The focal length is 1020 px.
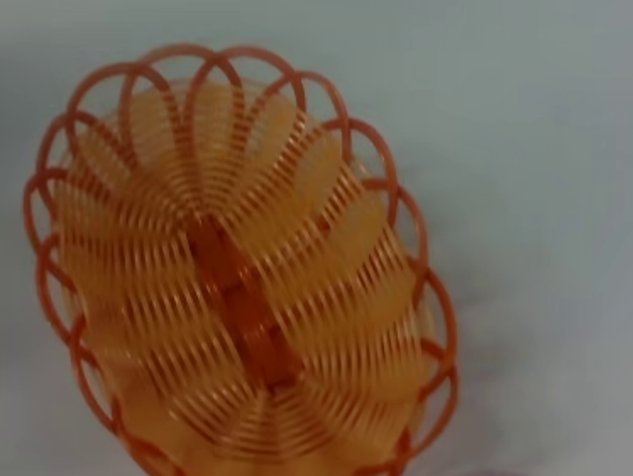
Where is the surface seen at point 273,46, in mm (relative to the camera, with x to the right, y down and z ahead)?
(-18, -82, 434)

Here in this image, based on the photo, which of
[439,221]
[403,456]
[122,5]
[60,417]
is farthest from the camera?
[122,5]

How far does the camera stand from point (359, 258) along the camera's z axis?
1.169 feet

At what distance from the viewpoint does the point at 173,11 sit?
17.46 inches

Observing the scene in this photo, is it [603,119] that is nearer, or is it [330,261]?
[330,261]

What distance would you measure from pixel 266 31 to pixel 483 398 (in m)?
0.184

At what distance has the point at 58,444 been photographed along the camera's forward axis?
34.3 centimetres

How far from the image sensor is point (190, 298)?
14.25 inches

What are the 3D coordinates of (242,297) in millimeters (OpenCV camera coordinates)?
(-26, 21, 365)

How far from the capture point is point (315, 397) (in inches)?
13.50

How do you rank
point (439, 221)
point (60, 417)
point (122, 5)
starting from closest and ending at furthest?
1. point (60, 417)
2. point (439, 221)
3. point (122, 5)

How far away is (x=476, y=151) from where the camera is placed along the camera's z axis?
1.338 ft

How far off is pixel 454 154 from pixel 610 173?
0.060 meters

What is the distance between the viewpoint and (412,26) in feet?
1.448

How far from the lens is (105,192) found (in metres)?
0.370

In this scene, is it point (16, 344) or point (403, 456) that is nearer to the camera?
point (403, 456)

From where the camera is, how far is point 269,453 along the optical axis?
1.094 ft

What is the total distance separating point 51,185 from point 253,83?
83 mm

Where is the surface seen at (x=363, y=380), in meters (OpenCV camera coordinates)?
(0.015, 0.047, 0.341)

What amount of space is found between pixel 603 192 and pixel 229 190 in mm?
143

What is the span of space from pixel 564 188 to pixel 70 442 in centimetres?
20.6

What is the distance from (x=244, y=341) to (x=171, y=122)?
88mm

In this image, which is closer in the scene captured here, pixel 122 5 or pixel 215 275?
pixel 215 275
